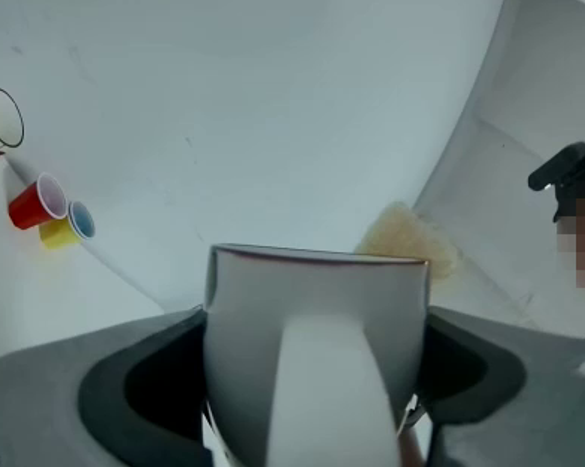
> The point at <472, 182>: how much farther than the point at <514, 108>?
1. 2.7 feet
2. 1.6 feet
1.
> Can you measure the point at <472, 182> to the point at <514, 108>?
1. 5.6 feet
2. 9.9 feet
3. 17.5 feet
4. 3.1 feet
4.
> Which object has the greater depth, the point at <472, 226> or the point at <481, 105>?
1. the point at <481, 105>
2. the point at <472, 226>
2.
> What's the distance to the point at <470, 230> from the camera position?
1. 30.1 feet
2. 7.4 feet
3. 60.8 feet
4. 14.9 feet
2.
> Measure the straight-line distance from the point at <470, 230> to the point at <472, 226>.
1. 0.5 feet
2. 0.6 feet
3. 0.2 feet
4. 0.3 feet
3.
